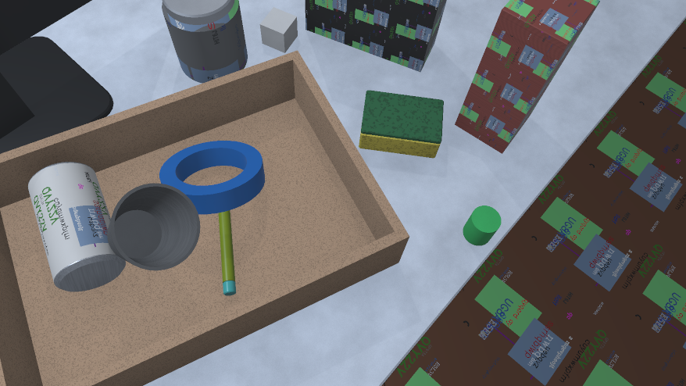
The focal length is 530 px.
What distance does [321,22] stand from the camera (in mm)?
704

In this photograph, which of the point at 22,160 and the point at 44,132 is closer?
the point at 22,160

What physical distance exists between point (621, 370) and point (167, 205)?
1.294m

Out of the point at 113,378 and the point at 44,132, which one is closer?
the point at 113,378

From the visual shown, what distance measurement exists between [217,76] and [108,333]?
1.067 ft

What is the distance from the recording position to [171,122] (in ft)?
1.967

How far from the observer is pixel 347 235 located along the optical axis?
0.589m

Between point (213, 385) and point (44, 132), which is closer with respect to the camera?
point (213, 385)

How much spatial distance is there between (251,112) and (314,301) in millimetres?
251

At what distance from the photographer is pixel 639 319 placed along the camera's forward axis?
1.413 m

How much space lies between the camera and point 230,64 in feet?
2.150

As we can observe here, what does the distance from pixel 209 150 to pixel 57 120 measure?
0.645 ft

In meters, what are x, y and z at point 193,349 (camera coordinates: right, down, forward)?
(-0.138, 0.145, 0.489)

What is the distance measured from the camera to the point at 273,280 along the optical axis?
22.10 inches

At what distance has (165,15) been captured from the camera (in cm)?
59.9

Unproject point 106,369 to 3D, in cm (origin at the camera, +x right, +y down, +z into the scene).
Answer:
(-19.9, 14.9, 44.5)

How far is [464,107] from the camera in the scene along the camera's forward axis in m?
0.633
